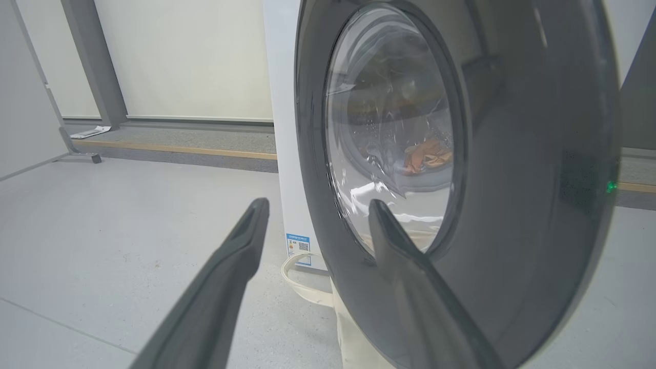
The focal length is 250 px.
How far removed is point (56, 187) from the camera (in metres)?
1.238

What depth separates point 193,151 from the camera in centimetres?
143.1

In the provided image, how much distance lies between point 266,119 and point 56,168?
1325mm

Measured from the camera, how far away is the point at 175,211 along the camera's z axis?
1.039 meters

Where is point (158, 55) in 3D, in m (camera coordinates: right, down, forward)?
(-1.042, -0.764, 1.503)

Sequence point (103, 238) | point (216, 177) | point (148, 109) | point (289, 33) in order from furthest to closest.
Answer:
point (148, 109) → point (216, 177) → point (103, 238) → point (289, 33)

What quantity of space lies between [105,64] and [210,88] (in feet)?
2.496

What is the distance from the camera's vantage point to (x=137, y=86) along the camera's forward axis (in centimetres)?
164.5

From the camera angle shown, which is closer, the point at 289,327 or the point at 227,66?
the point at 289,327

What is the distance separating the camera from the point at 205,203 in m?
1.087

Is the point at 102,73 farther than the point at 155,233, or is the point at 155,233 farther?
the point at 102,73

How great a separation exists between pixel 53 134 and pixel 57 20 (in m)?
0.767

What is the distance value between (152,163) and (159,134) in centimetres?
24.4

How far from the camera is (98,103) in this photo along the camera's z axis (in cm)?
164.0

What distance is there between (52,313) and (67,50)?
178.3 cm

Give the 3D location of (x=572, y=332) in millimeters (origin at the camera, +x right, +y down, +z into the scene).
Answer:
(573, 359, 546)

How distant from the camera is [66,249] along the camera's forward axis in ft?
2.692

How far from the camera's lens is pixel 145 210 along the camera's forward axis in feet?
3.416

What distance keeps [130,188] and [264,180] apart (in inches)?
25.90

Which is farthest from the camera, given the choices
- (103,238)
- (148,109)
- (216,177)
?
(148,109)

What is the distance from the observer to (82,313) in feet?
1.985

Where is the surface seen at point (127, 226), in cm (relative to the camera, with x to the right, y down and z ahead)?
(-76.7, 18.4, 93.9)

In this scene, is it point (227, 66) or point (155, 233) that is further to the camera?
point (227, 66)
